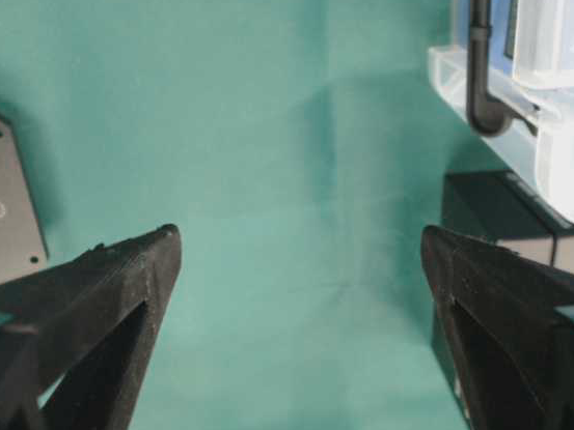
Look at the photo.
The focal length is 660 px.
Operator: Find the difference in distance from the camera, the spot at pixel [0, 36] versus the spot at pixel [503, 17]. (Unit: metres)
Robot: 0.048 m.
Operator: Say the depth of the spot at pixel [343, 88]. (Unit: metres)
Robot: 0.391 m.
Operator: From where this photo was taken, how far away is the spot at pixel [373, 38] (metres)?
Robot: 0.381 m.
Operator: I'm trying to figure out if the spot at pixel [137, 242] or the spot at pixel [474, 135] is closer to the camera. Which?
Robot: The spot at pixel [137, 242].
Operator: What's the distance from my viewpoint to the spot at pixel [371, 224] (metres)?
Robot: 0.435 m.
